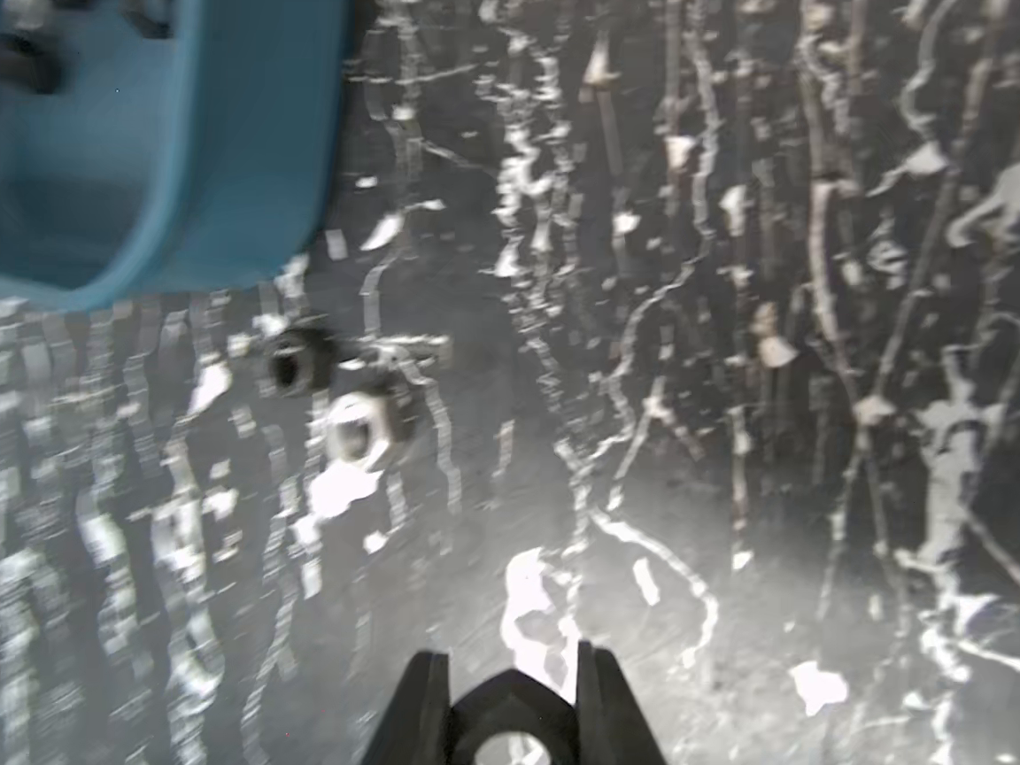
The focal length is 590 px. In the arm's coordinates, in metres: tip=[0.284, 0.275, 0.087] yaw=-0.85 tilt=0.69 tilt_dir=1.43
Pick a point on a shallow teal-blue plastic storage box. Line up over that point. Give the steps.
Shallow teal-blue plastic storage box: pixel (122, 185)
Where the gripper would land: (518, 681)
Offset right in the image ~ -0.227 m
Offset up in the image ~ 0.119 m
Image right, in the arm's axes = (cos(yaw), sin(yaw)) = (cos(-0.85), sin(-0.85)) = (0.660, -0.751)
Image up, in the arm's axes = (-sin(yaw), cos(yaw)) = (0.751, 0.660)
Move = offset right * image right + offset up * image up = -0.227 * (0.660, -0.751) + 0.119 * (0.751, 0.660) = (-0.060, 0.249) m
Goal = tip + move = (0.284, 0.275) + (-0.060, 0.249) = (0.224, 0.524) m
Distance to move = sqrt((-0.060)**2 + 0.249**2) = 0.256 m
Already lined up (within 0.02 m)? 0.256 >= 0.02, so no
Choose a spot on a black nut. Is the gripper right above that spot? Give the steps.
Black nut: pixel (22, 59)
Where the gripper would land: (518, 681)
Offset right in the image ~ -0.274 m
Offset up in the image ~ 0.173 m
Image right, in the arm's axes = (cos(yaw), sin(yaw)) = (cos(-0.85), sin(-0.85)) = (0.660, -0.751)
Image up, in the arm's axes = (-sin(yaw), cos(yaw)) = (0.751, 0.660)
Move = offset right * image right + offset up * image up = -0.274 * (0.660, -0.751) + 0.173 * (0.751, 0.660) = (-0.051, 0.320) m
Goal = tip + move = (0.284, 0.275) + (-0.051, 0.320) = (0.233, 0.595) m
Distance to move = sqrt((-0.051)**2 + 0.320**2) = 0.324 m
Lined up (within 0.02 m)? 0.324 >= 0.02, so no
